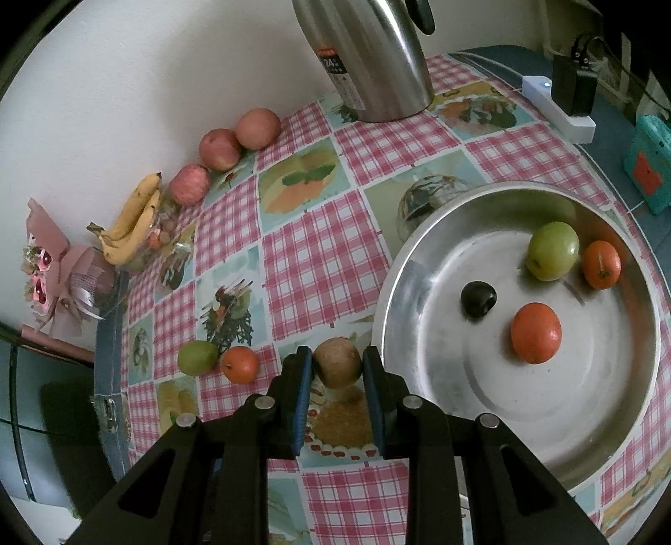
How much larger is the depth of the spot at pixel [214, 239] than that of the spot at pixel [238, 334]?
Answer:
7.2 centimetres
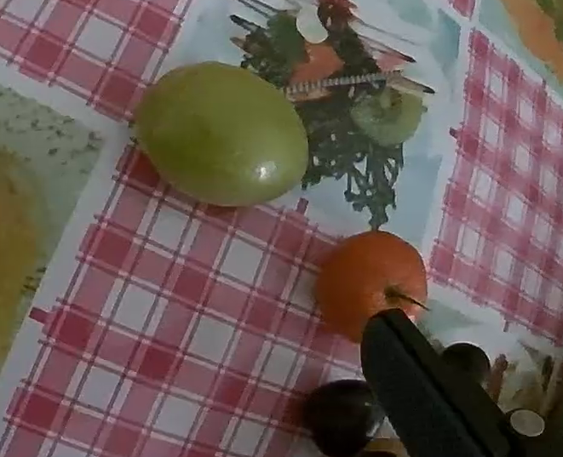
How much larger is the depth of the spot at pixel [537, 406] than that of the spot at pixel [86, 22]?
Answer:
9.8 centimetres
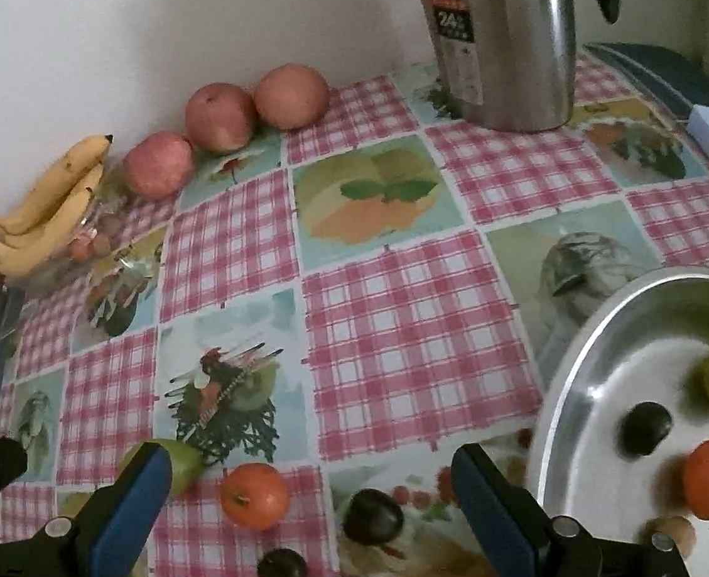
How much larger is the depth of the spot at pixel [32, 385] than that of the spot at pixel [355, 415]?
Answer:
9.4 centimetres
